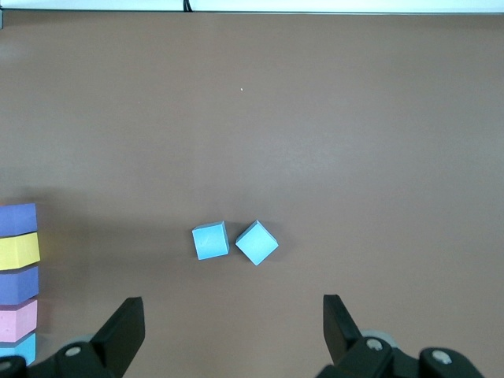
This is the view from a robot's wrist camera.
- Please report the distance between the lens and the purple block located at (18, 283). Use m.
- 0.600 m
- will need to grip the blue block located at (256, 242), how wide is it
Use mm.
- 65 mm
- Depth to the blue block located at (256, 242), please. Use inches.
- 23.7 in
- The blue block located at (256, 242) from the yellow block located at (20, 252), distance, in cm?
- 47.0 cm
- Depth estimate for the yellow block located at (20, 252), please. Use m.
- 0.600 m
